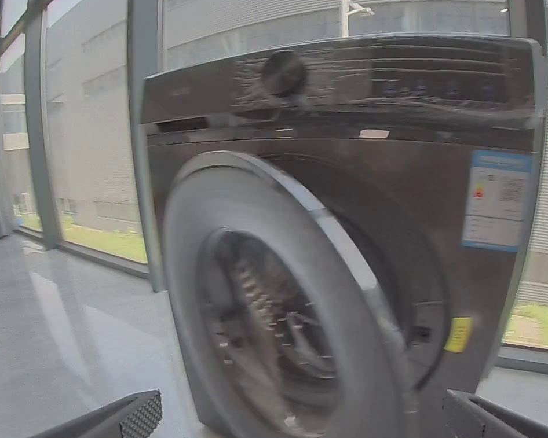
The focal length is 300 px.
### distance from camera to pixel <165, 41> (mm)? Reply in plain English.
In camera coordinates, pixel <165, 41> has a depth of 1265 mm.

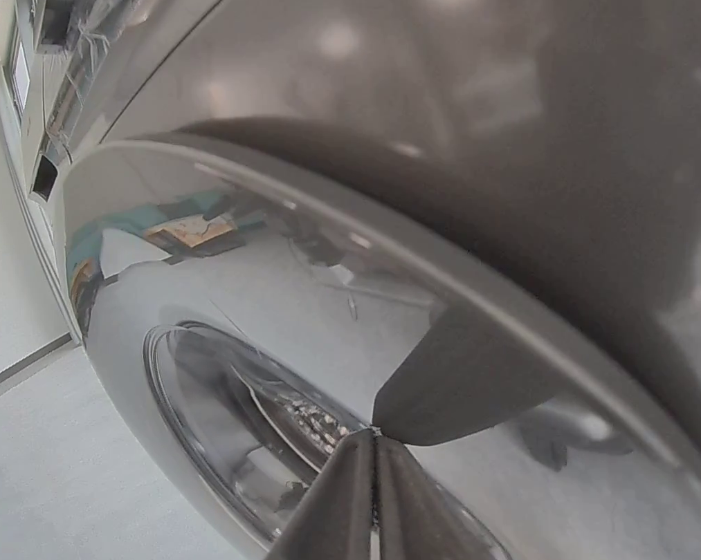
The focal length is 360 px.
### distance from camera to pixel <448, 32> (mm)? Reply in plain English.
In camera coordinates, pixel <448, 32> has a depth of 50 mm.

